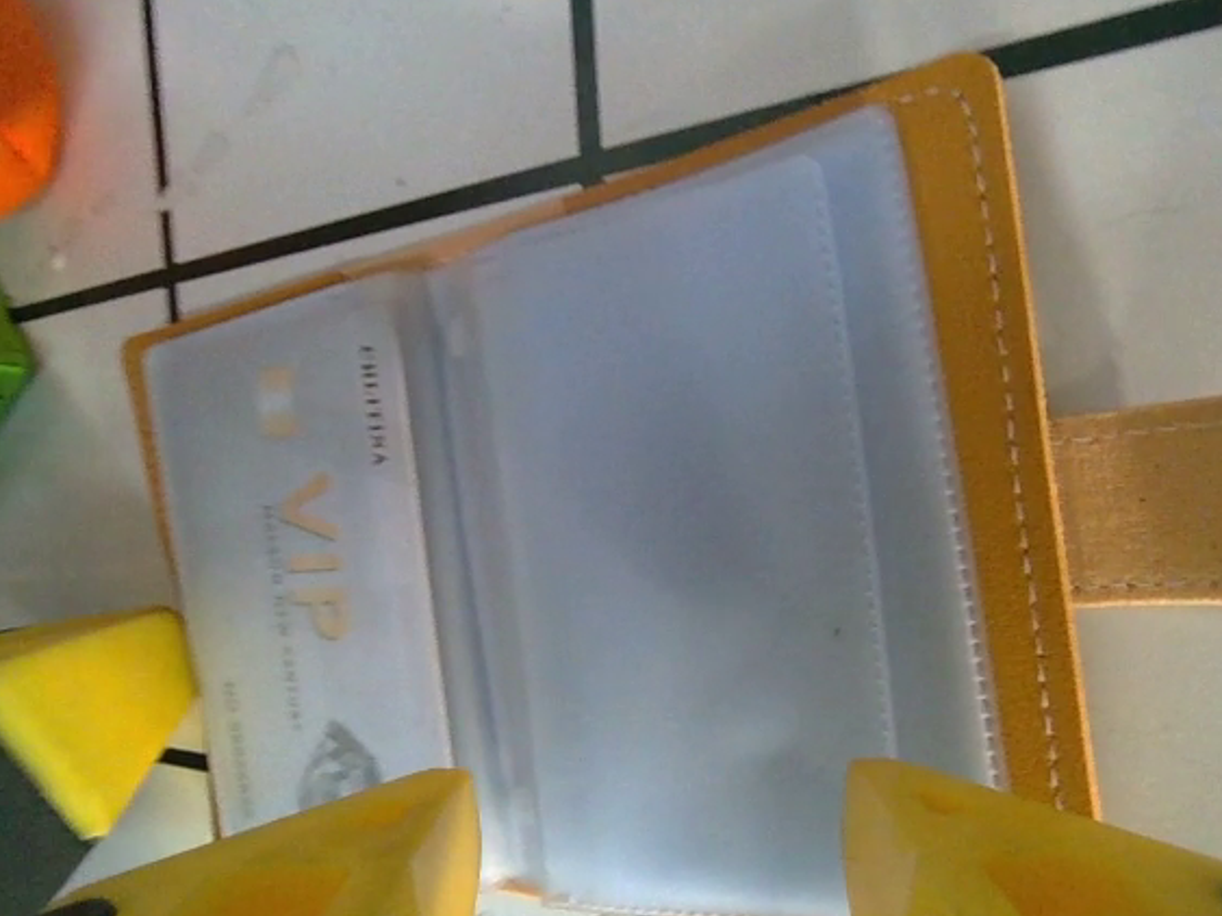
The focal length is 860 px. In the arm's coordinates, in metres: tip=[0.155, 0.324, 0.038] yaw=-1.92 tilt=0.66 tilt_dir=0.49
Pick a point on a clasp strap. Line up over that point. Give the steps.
Clasp strap: at (1192, 500)
Where the gripper would land: (732, 758)
Offset right in the picture ~ 0.050 m
Offset up in the picture ~ 0.033 m
Picture right, in the arm's axes = (cos(yaw), sin(yaw)) = (cos(-1.92), sin(-1.92)) = (-0.342, -0.940)
Picture up, in the arm's axes = (-sin(yaw), cos(yaw)) = (0.940, -0.342)
Move = offset right * picture right + offset up * picture up = 0.050 * (-0.342, -0.940) + 0.033 * (0.940, -0.342) = (0.014, -0.058) m
Goal = tip + move = (0.155, 0.324) + (0.014, -0.058) = (0.169, 0.266) m
Distance to move = sqrt(0.014**2 + (-0.058)**2) = 0.060 m
Already lined up (within 0.02 m)? 0.060 >= 0.02, so no
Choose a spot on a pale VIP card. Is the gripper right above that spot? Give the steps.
Pale VIP card: at (304, 598)
Where the gripper would land: (732, 758)
Offset right in the picture ~ -0.073 m
Offset up in the picture ~ 0.017 m
Picture right, in the arm's axes = (cos(yaw), sin(yaw)) = (cos(-1.92), sin(-1.92)) = (-0.342, -0.940)
Picture up, in the arm's axes = (-sin(yaw), cos(yaw)) = (0.940, -0.342)
Move = offset right * picture right + offset up * picture up = -0.073 * (-0.342, -0.940) + 0.017 * (0.940, -0.342) = (0.041, 0.063) m
Goal = tip + move = (0.155, 0.324) + (0.041, 0.063) = (0.196, 0.387) m
Distance to move = sqrt(0.041**2 + 0.063**2) = 0.075 m
Lined up (within 0.02 m)? 0.075 >= 0.02, so no
